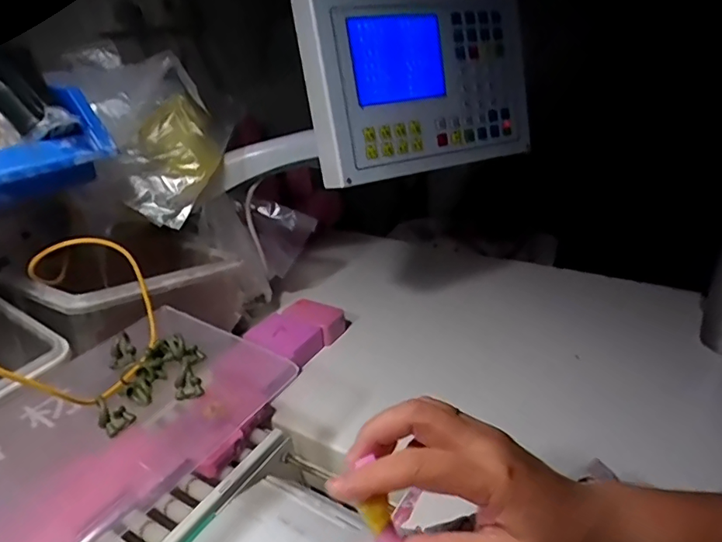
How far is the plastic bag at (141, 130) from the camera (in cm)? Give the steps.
Opposite edges: (45, 74), (198, 199)
True size: about 20.1 cm
Size in the image = sqrt((198 - 45)^2 + (199 - 74)^2) = 198 px
Focal length: about 510 px
Depth = focal length * true size / size in the image = 510 * 20.1 / 198 = 51.8 cm
